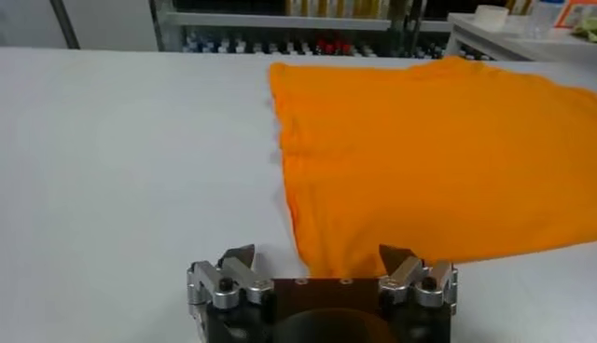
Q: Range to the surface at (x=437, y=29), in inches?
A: About 50.3 inches.
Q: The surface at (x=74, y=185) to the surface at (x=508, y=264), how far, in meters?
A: About 0.398 meters apart.
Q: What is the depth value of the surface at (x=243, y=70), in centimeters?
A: Roughly 54.4 centimeters from the viewpoint.
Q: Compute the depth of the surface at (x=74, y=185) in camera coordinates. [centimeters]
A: It's 29.4 centimeters away.
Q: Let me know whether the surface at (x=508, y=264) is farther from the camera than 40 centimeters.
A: No.
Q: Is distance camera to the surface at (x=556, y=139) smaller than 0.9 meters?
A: Yes.
